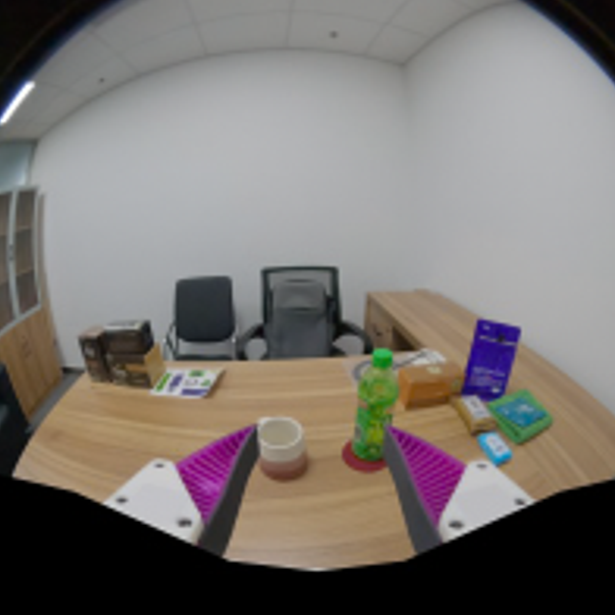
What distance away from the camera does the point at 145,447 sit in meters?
0.417

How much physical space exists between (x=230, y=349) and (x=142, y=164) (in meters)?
1.487

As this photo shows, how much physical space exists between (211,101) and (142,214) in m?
0.912

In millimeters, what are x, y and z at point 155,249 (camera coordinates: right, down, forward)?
(-1038, -406, 1634)

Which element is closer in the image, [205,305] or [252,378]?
[252,378]

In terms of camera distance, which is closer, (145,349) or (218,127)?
(145,349)

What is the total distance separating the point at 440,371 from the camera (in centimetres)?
55.6

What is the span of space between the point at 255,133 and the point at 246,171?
0.897ft

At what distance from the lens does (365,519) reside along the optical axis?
297 millimetres

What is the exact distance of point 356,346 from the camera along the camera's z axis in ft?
6.134

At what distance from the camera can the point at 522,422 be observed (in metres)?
0.393

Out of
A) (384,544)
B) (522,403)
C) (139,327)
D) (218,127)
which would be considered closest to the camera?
(384,544)

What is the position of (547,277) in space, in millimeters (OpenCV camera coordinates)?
(892, -128, 715)

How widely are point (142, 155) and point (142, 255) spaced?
739 millimetres

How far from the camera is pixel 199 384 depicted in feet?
2.127

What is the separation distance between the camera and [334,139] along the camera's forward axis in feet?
5.071

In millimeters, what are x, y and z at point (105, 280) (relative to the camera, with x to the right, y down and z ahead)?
(-1538, -224, 1644)

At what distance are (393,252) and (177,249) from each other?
146.6 cm

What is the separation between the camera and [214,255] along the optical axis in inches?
66.84

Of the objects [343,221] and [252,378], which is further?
[343,221]

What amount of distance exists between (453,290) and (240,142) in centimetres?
158.4

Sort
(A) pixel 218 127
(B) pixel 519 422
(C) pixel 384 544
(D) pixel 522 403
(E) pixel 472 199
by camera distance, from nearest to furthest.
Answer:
(C) pixel 384 544, (B) pixel 519 422, (D) pixel 522 403, (E) pixel 472 199, (A) pixel 218 127

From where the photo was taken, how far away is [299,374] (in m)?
0.709
